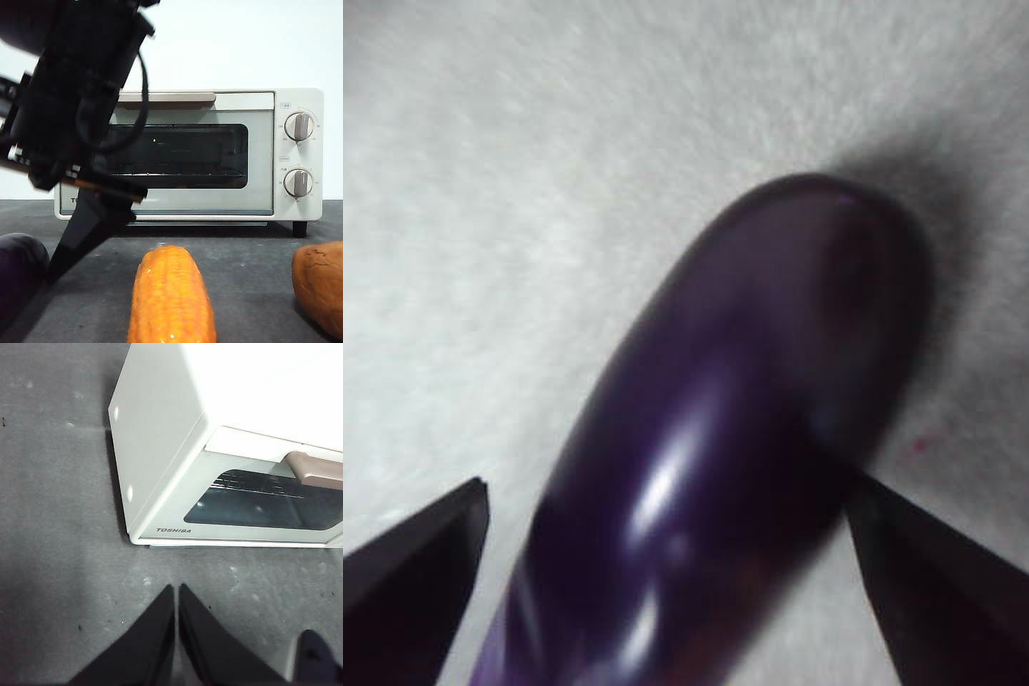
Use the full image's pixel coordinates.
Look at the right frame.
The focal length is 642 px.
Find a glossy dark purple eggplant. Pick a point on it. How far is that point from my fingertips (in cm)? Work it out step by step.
Where the fingertips would meet: at (672, 495), depth ≈ 12.3 cm
Glossy dark purple eggplant: at (726, 458), depth ≈ 9.7 cm
Ahead = object depth - fingertip depth = 9.7 - 12.3 = -2.6 cm
Right of the fingertips ≈ 0.8 cm
Down from the fingertips ≈ -1.2 cm
Straight-line distance = √(ahead² + right² + down²) = √((-2.6)² + 0.8² + (-1.2)²) = 3.0 cm
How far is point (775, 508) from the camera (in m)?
0.099
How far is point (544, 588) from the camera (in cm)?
10.6
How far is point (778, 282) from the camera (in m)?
0.099
